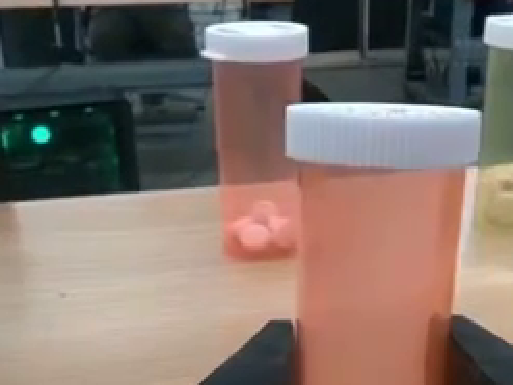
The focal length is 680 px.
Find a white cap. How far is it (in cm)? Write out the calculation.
Position in the image: (347, 134)
Edges: (286, 132), (479, 140)
Size in pixels = √((479 − 286)² + (140 − 132)²) = 193 px
True size ≈ 2.3 cm
Distance = focal length × true size / size in pixels = 680 × 2.3 / 193 = 8.1 cm
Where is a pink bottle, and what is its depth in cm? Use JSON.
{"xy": [385, 155], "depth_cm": 7.9}
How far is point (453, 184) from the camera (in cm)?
8.3
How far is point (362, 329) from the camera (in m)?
0.089
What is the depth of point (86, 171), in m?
2.693
